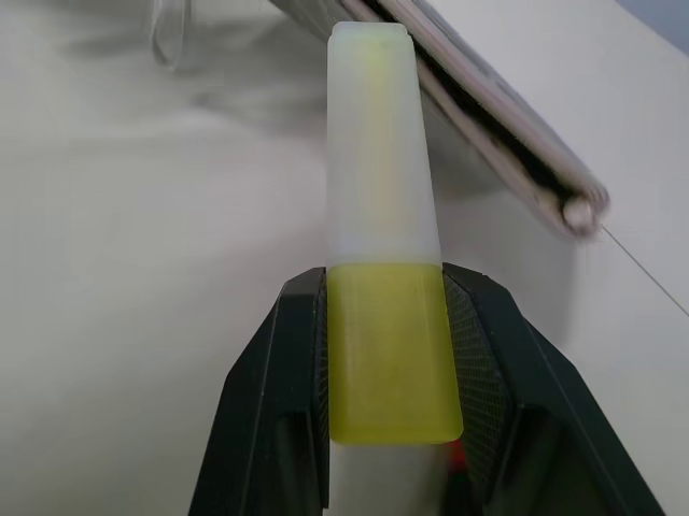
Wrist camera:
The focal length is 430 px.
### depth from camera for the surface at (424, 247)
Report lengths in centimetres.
~9.1 centimetres

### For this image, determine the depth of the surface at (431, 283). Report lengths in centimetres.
~8.7 centimetres

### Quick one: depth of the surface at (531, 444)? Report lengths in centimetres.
~6.0 centimetres

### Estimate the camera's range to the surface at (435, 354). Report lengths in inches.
~3.2 inches

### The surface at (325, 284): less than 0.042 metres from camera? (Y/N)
N

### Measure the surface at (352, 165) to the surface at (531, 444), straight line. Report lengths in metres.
~0.069 metres

